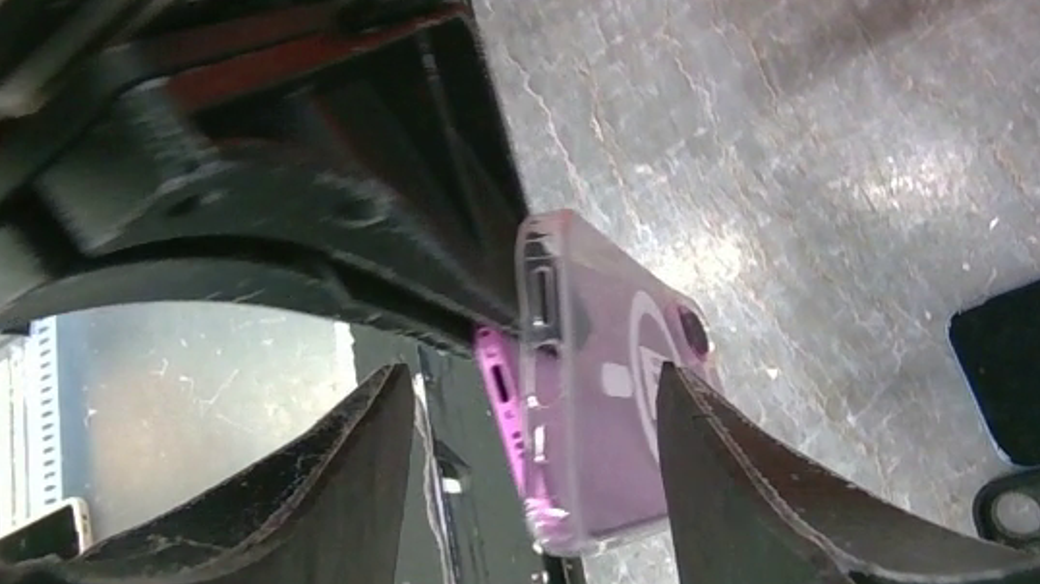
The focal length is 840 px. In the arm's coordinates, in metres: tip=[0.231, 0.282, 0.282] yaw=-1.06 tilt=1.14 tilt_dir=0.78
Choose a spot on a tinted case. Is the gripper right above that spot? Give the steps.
Tinted case: pixel (623, 401)
Going straight down, the gripper lands at: (841, 415)
Error right in the image ≈ -0.006 m
Error up in the image ≈ 0.000 m
Image right, in the arm's axes = (cos(yaw), sin(yaw)) = (cos(-1.06), sin(-1.06)) = (0.489, -0.872)
Image up, in the arm's axes = (-sin(yaw), cos(yaw)) = (0.872, 0.489)
Move = error right × image right + error up × image up = -0.006 × (0.489, -0.872) + 0.000 × (0.872, 0.489) = (-0.003, 0.005) m
Goal = tip + move = (0.231, 0.282) + (-0.003, 0.005) = (0.228, 0.287) m
Distance to move = √((-0.003)² + 0.005²) = 0.006 m
Lined up (within 0.02 m)? 0.006 < 0.02, so yes
